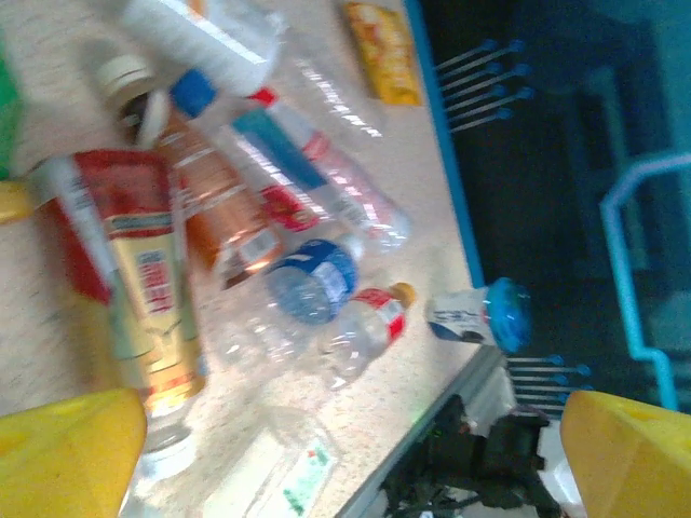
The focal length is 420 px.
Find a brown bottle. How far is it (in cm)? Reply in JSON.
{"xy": [235, 242], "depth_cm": 27.5}
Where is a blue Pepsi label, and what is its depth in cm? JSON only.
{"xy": [322, 259], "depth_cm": 33.9}
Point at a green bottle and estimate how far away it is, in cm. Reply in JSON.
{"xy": [8, 142], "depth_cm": 20.0}
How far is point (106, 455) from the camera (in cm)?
8.1
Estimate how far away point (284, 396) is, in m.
0.363
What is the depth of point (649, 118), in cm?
56.8
